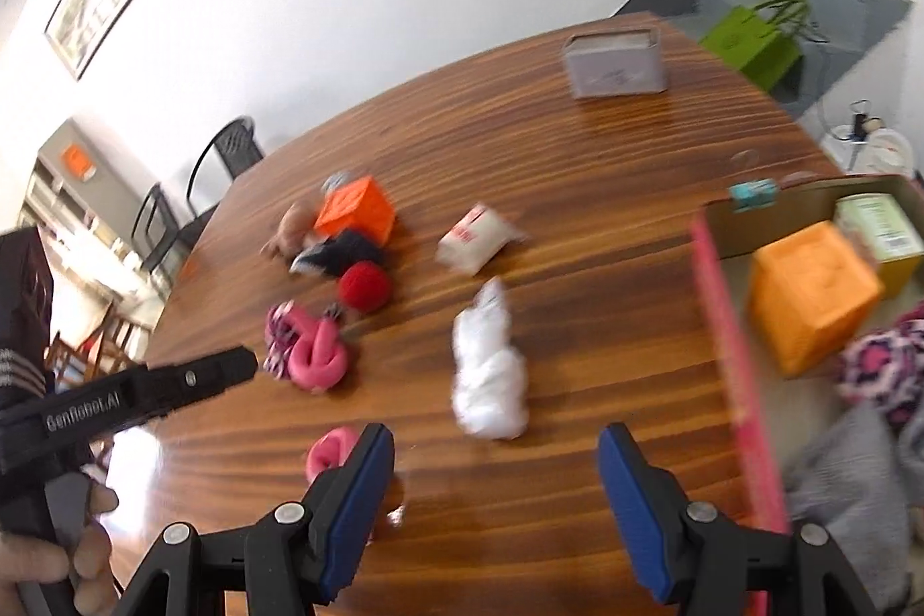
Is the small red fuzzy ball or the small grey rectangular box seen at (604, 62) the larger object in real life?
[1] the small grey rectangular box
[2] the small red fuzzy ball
1
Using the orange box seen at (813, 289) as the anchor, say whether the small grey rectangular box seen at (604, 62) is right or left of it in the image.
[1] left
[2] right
1
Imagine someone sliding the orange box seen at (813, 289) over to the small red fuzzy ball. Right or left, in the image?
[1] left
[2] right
1
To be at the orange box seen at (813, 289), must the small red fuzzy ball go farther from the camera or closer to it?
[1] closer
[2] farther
1
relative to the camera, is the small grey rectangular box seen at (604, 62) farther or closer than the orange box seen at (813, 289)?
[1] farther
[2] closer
1
